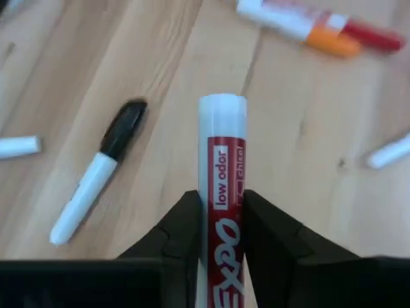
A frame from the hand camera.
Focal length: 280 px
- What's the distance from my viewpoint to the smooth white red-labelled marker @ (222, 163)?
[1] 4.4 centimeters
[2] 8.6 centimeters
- [2]
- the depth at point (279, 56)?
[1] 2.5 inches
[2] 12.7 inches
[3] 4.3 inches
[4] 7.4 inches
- [4]
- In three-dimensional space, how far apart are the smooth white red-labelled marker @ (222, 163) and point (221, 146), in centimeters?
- 0.5 centimeters
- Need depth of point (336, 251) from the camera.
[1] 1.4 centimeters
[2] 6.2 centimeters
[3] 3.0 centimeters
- [2]
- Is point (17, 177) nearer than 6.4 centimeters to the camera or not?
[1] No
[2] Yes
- [1]
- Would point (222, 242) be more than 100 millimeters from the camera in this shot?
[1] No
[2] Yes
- [1]
